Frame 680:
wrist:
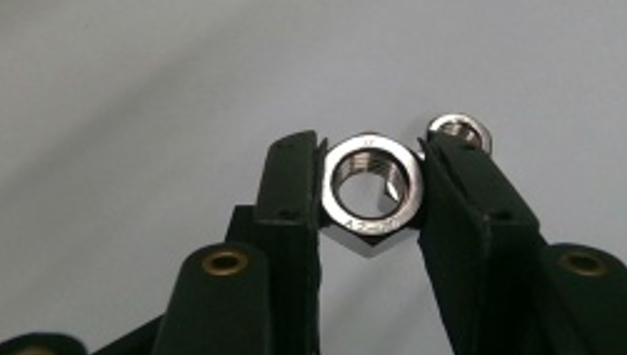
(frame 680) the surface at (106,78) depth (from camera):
19.1 centimetres
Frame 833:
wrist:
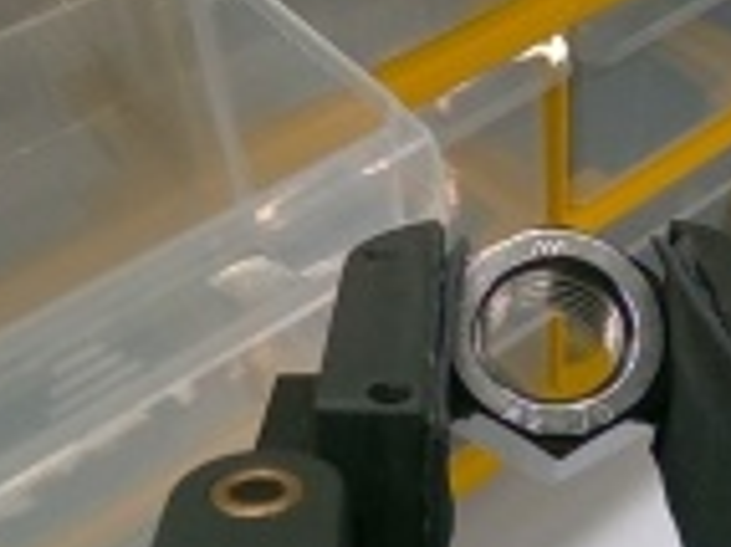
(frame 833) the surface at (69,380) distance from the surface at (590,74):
25.0 centimetres
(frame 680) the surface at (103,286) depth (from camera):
15.7 centimetres
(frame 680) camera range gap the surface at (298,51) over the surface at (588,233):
2.9 centimetres
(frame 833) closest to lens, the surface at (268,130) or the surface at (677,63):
The surface at (268,130)
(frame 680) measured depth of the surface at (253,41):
20.2 centimetres
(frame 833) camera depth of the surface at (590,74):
35.1 centimetres
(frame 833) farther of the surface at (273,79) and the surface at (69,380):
The surface at (273,79)
